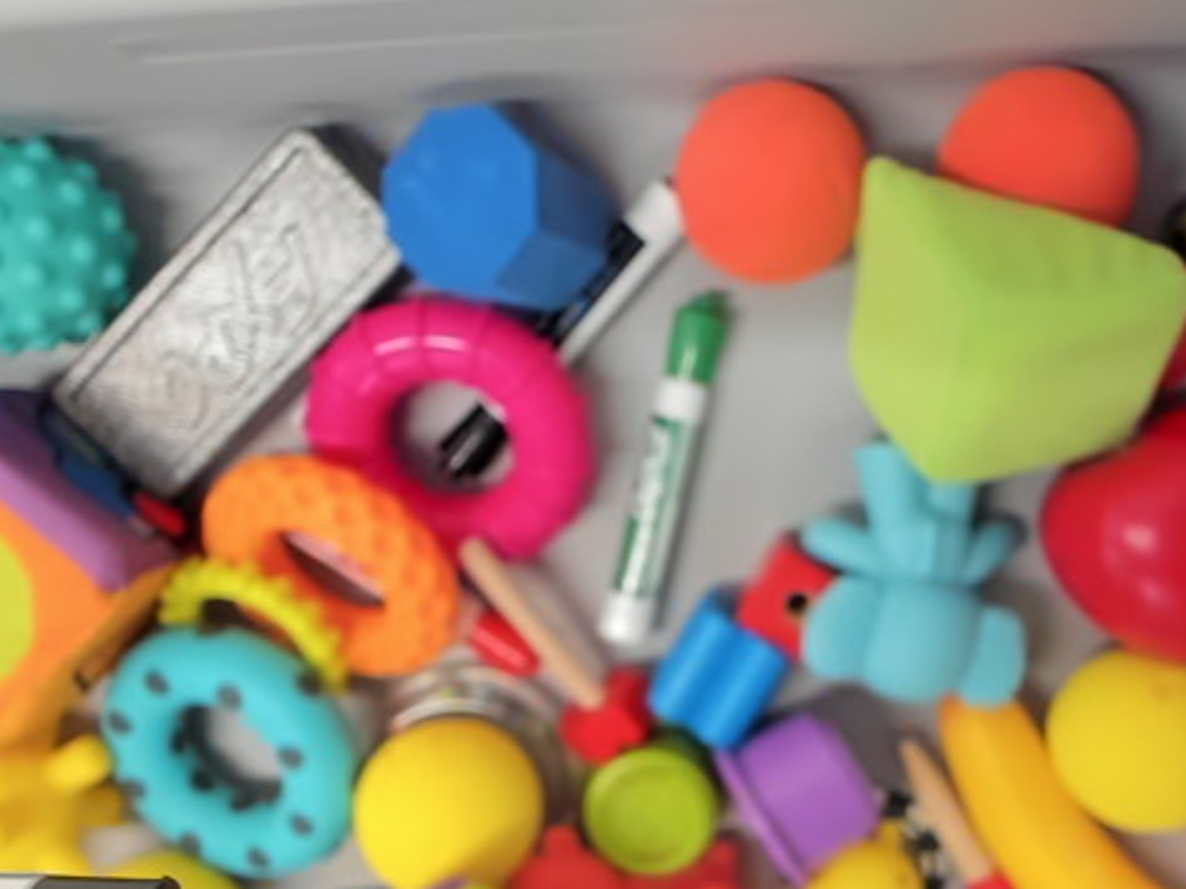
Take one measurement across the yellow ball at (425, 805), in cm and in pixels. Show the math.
Real size ≈ 6.3 cm
Edge pixels: (353, 814), (544, 792)
Size in the image = √((544 − 353)² + (814 − 792)²) = 192 px
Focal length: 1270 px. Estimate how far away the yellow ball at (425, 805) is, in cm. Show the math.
Depth = focal length × real size / size in the image = 1270 × 6.3 / 192 = 41.7 cm
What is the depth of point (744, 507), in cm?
44.7
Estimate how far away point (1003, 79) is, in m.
0.384
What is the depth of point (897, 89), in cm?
40.4
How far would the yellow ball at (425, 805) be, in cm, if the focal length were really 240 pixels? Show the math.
Depth = focal length × real size / size in the image = 240 × 6.3 / 192 = 7.9 cm
